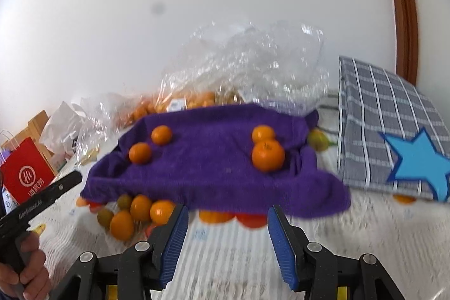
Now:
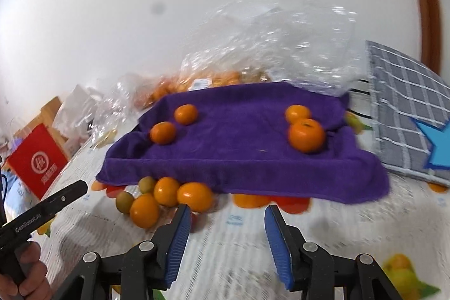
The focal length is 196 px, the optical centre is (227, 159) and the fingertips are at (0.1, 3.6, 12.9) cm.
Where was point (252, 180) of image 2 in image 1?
[216, 198]
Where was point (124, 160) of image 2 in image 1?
[104, 179]
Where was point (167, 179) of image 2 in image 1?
[141, 197]
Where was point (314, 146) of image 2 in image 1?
[272, 167]
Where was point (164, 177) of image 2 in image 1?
[139, 195]
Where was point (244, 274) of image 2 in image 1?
[206, 283]
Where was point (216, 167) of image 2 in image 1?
[185, 186]
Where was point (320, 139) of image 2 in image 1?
[278, 160]
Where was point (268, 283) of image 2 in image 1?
[226, 290]
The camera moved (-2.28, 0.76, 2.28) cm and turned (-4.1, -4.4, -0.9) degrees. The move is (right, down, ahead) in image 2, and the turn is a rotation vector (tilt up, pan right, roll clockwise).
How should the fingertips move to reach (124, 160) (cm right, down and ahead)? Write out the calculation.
Match in image 1: (104, 179)
Lens distortion: too large to triangulate
Estimated depth ≈ 24.0 cm
Right of the camera ≈ -14.1 cm
Down from the camera ≈ 0.2 cm
From the fingertips = (right, down, depth) - fingertips = (-14.1, 0.2, 24.0) - (0.1, 3.6, 12.9) = (-14.2, -3.4, 11.1) cm
Would the fingertips close on that exact spot? no
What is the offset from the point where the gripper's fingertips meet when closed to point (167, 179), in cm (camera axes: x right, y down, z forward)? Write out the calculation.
Match in image 1: (141, 197)
Lens distortion: small
Corrected for the turn = (141, 197) rotated by (4.1, 4.4, 0.9) degrees = (159, 181)
Shift in x = 159 - 167 = -8 px, too small to triangulate
Estimated depth ≈ 20.9 cm
Right of the camera ≈ -6.7 cm
Down from the camera ≈ 2.3 cm
From the fingertips = (right, down, depth) - fingertips = (-6.7, 2.3, 20.9) - (0.1, 3.6, 12.9) = (-6.8, -1.3, 8.0) cm
Would the fingertips close on that exact spot? no
